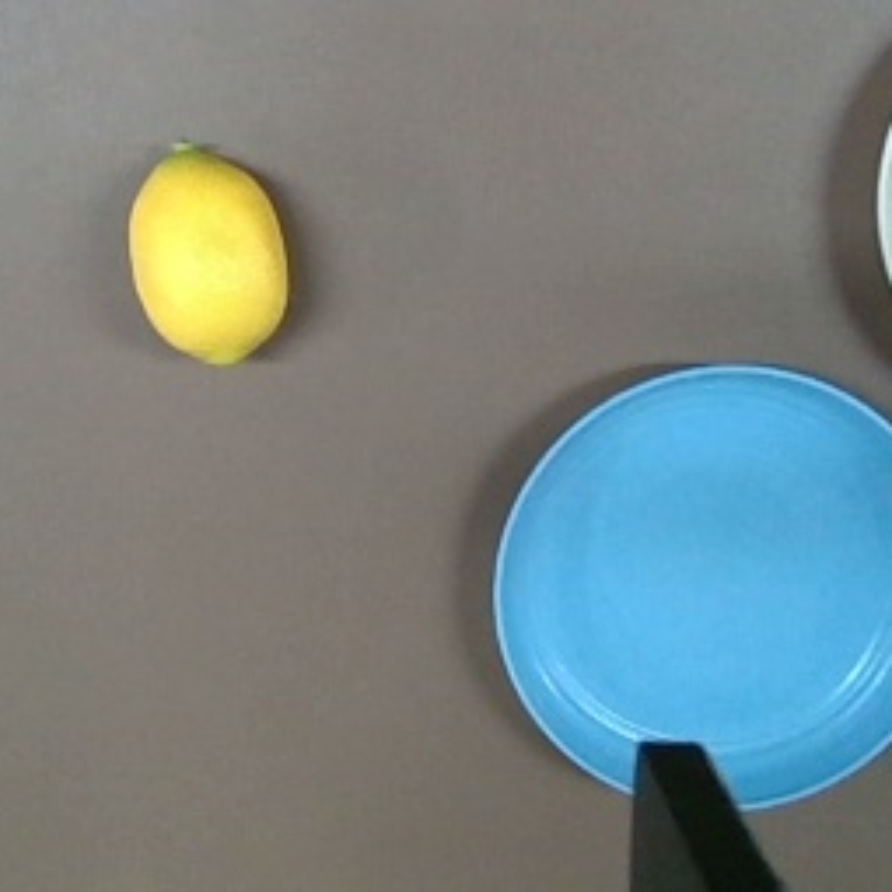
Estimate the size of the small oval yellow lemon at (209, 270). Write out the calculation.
Real size: about 8.5 cm
Endpoints: (209, 152), (209, 362)
Size in the image = 362 - 152 = 210 px
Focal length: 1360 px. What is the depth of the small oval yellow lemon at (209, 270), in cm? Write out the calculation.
Depth = focal length * real size / size in the image = 1360 * 8.5 / 210 = 55.0 cm
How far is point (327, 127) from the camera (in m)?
0.59
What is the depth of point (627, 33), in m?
0.58
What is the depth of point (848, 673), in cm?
59.5
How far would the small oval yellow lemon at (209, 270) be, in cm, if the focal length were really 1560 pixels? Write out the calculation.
Depth = focal length * real size / size in the image = 1560 * 8.5 / 210 = 63.1 cm
